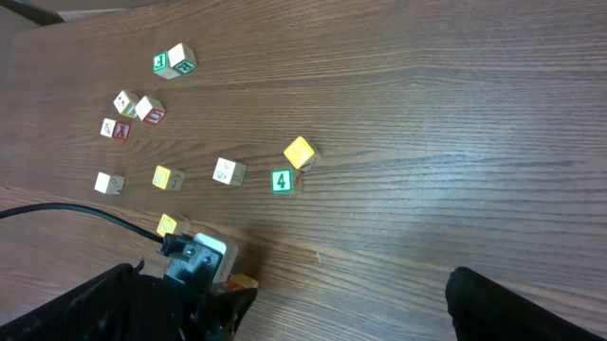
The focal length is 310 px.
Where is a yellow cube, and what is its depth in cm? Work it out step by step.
Position in the image: (302, 154)
Edges: (292, 164), (311, 145)
Size in pixels = √((311 - 292)² + (164 - 145)²) = 27 px
Actual size ≈ 3.2 cm
Depth = focal length · actual size / size in pixels = 310 · 3.2 / 27 = 36.7 cm
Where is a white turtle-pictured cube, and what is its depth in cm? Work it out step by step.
Position in the image: (230, 170)
Edges: (215, 167), (243, 177)
Size in pixels = √((243 - 215)² + (177 - 167)²) = 30 px
Actual size ≈ 3.9 cm
Depth = focal length · actual size / size in pixels = 310 · 3.9 / 30 = 40.3 cm
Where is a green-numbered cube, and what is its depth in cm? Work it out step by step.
Position in the image: (285, 176)
Edges: (286, 168), (286, 193)
Size in pixels = 193 - 168 = 25 px
Actual size ≈ 3.1 cm
Depth = focal length · actual size / size in pixels = 310 · 3.1 / 25 = 38.4 cm
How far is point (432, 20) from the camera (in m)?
0.36
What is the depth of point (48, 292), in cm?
57.8
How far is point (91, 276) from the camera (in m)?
0.54
